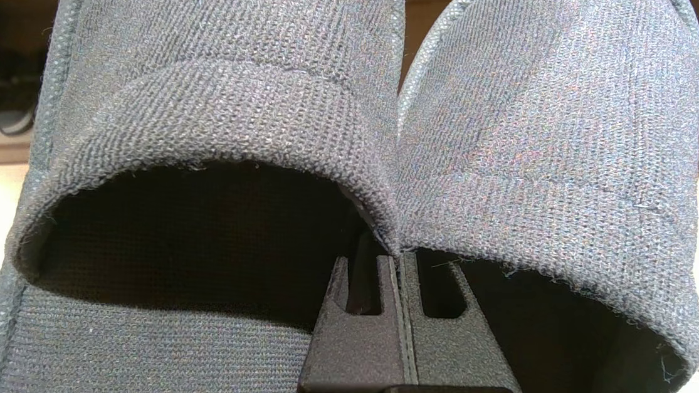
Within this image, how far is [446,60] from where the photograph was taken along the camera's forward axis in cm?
15.2

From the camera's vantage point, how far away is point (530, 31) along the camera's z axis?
141 mm

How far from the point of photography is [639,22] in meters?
0.14

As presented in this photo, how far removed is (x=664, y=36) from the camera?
0.14 m

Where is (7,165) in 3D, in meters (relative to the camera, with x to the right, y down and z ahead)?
(-0.819, -0.075, 0.981)

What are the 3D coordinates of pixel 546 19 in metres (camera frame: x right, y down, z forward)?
(0.068, -0.061, 0.141)

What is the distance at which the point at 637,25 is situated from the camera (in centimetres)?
14.1

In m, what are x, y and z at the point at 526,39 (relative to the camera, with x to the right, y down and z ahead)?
(0.061, -0.054, 0.140)

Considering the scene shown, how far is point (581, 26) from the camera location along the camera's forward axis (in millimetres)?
138

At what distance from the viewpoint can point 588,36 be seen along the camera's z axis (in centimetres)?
13.6

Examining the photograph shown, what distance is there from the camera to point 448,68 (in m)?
0.15

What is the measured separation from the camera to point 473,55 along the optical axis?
0.477 feet
